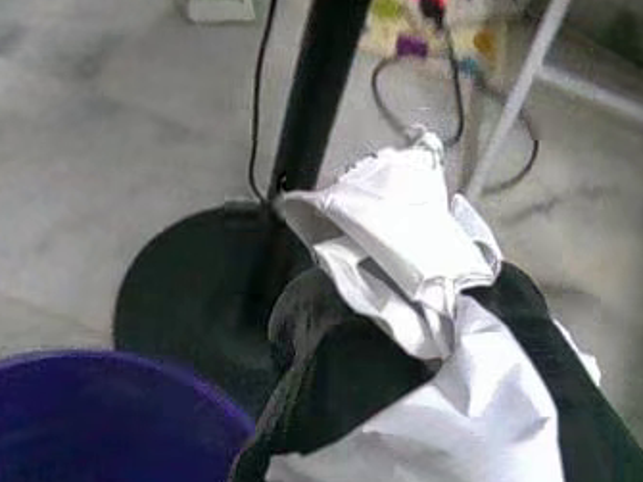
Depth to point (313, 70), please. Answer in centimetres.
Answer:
53.5 cm
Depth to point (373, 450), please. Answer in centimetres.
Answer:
6.6 cm
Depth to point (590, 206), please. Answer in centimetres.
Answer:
100.0 cm
